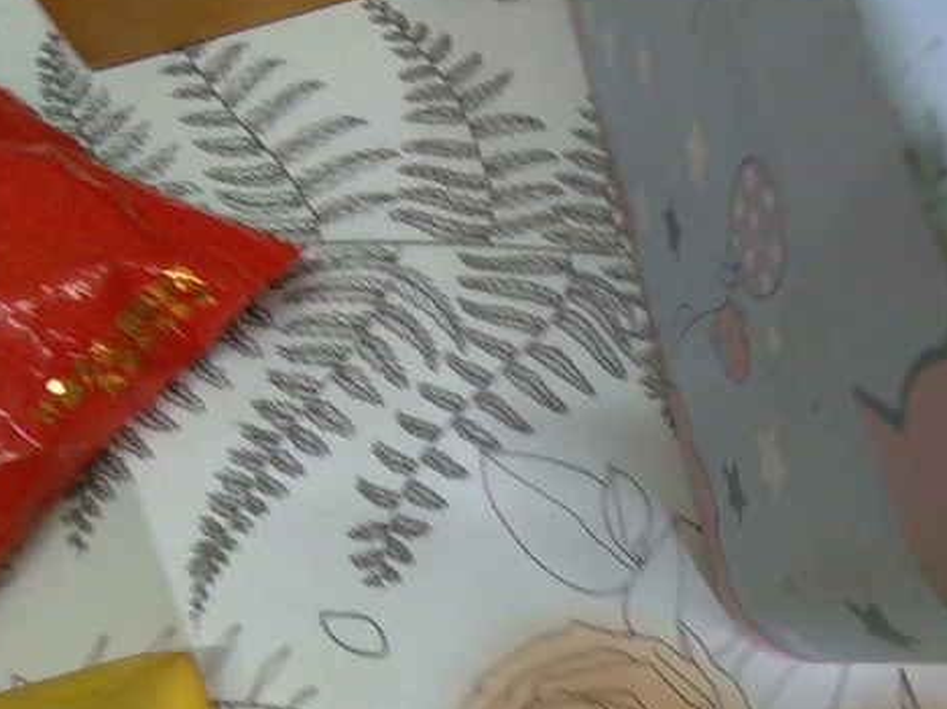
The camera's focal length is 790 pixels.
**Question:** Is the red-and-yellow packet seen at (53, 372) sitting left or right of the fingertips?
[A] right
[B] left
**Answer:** B

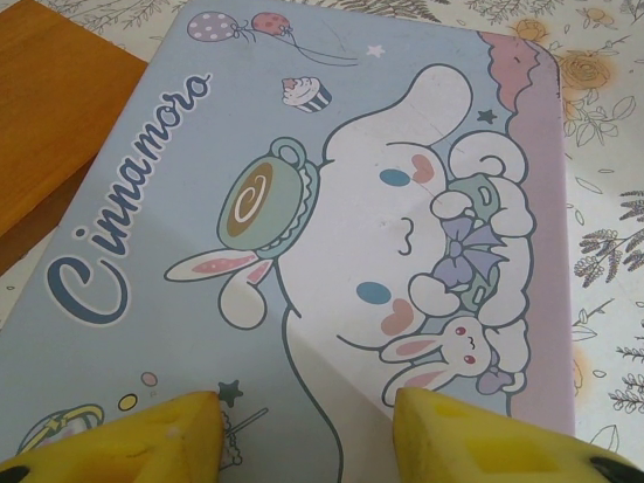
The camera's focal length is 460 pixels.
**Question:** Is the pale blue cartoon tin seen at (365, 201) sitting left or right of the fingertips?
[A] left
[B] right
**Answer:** B

